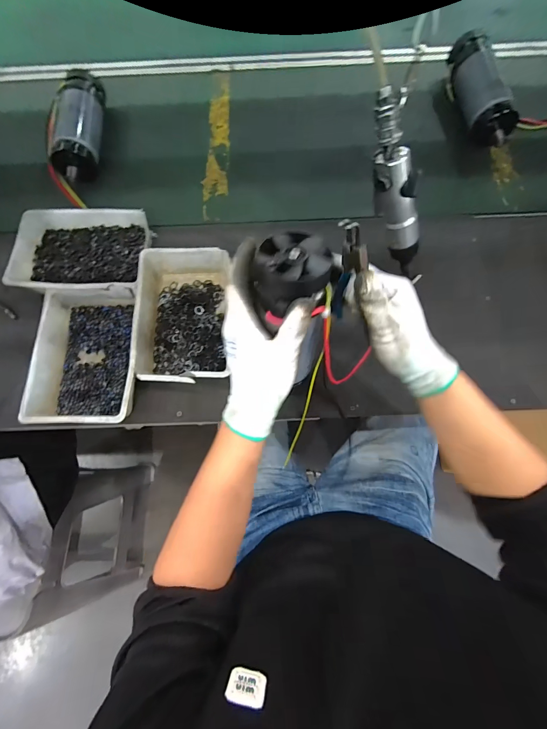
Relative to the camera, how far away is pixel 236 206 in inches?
27.68

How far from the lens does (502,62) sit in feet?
2.481

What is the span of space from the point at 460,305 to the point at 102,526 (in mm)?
1294

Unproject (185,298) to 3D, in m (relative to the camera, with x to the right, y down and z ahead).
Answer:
(-0.144, -0.108, 0.524)

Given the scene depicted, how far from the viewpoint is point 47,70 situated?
749 mm

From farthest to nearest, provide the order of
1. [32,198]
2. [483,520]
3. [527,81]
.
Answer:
[527,81]
[32,198]
[483,520]

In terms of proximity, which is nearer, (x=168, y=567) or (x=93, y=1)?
(x=168, y=567)

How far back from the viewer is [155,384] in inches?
18.96

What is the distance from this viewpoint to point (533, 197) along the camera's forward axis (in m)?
0.703

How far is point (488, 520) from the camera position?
37.9 centimetres

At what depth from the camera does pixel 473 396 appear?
1.116ft

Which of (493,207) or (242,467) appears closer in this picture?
(242,467)

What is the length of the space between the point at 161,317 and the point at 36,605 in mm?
681

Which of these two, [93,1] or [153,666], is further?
[93,1]

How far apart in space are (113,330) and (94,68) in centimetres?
58.8

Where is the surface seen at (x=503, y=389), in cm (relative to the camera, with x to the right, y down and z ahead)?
(34.3, 3.7, 48.1)

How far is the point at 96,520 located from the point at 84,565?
0.453 ft

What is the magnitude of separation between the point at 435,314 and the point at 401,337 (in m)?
0.251

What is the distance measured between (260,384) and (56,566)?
0.762 m

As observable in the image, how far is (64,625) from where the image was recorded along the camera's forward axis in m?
1.087

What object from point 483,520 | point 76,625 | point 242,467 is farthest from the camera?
point 76,625

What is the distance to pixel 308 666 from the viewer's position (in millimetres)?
241

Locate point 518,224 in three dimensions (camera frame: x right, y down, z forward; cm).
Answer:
(39.5, -22.6, 51.8)
